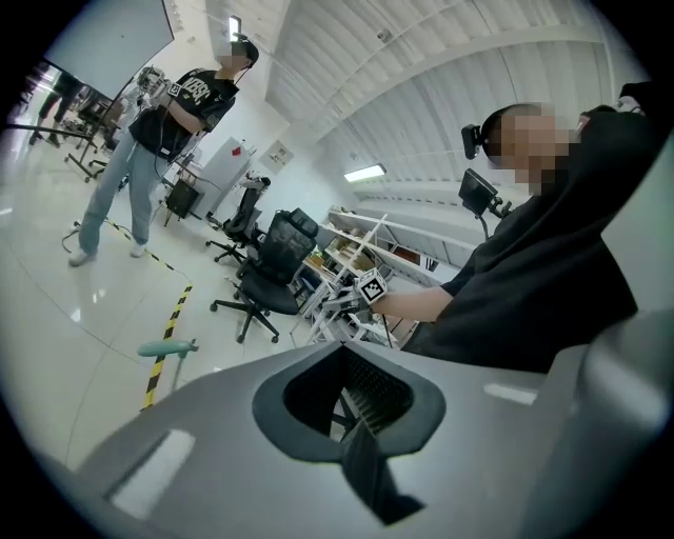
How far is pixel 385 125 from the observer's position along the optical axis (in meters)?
1.848

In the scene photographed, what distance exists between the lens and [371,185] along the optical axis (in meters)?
3.552

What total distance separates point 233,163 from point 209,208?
3.078ft

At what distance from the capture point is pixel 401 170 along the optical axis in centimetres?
251.1

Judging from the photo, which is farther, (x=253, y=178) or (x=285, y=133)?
(x=285, y=133)

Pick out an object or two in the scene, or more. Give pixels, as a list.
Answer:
- dustpan handle (166,348)

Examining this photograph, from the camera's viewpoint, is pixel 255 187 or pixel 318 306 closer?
pixel 255 187

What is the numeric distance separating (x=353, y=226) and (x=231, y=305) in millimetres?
2903

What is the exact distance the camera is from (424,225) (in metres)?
2.750

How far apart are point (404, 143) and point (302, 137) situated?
2309 mm

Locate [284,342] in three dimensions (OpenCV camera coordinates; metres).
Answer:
(-0.566, 0.787, 1.499)

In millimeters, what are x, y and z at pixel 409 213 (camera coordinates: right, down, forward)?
(1371, -1059, 2921)

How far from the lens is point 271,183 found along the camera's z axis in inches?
119.08

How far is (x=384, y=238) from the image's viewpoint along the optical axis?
9.724 feet

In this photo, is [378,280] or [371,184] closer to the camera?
[378,280]

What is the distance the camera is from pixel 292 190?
3.286m

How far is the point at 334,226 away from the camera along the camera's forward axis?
3791 millimetres

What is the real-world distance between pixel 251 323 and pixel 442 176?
3.160 meters
